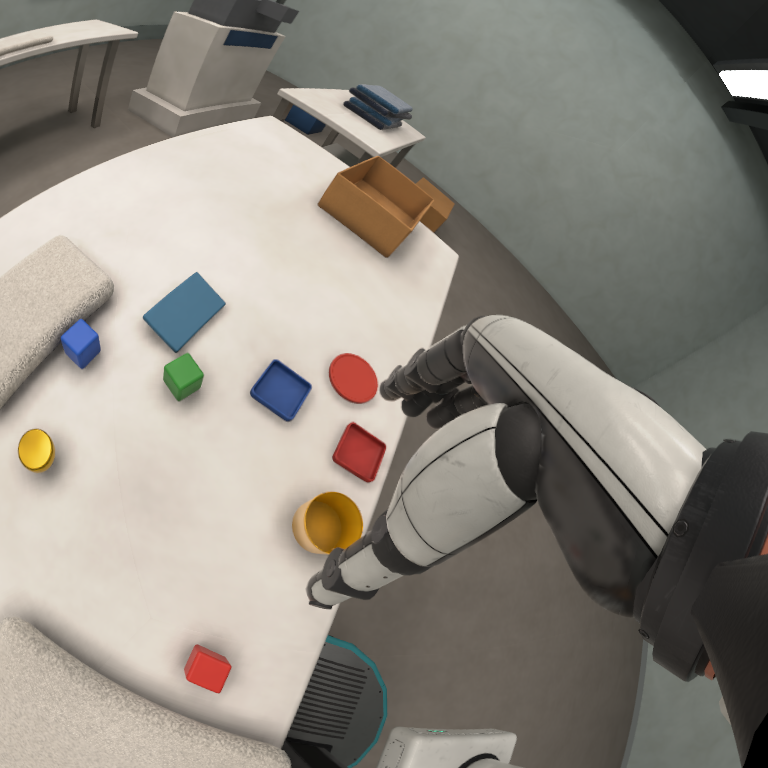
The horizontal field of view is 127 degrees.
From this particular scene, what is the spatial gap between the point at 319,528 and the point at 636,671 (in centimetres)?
470.6

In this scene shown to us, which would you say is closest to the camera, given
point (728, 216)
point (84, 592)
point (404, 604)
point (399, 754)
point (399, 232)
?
point (84, 592)

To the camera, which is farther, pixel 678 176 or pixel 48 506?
pixel 678 176

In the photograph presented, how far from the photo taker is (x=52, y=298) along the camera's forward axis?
1.174 ft

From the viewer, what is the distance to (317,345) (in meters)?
0.71

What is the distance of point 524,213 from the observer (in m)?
4.32

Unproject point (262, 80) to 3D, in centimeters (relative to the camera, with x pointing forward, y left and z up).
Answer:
(326.6, 168.1, 420.0)

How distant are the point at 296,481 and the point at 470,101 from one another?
5.02 m

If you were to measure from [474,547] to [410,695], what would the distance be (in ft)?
3.03

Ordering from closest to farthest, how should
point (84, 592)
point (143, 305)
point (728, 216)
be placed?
point (84, 592) < point (143, 305) < point (728, 216)

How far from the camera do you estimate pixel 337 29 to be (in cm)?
297.3

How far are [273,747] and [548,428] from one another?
0.56 meters

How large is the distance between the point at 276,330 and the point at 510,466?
63.5cm

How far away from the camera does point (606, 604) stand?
0.07m

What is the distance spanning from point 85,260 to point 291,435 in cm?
50.0

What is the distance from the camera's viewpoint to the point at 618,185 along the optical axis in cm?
347.8

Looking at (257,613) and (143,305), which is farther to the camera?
(143,305)

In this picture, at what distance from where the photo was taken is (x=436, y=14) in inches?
101.45

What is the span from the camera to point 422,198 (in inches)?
46.39

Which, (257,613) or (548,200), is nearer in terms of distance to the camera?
(257,613)

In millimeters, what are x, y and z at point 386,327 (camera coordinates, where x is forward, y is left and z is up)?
(862, -6, 142)

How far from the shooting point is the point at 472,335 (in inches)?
6.06

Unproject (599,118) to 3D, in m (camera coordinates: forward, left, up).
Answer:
(2.946, -2.823, 3.478)
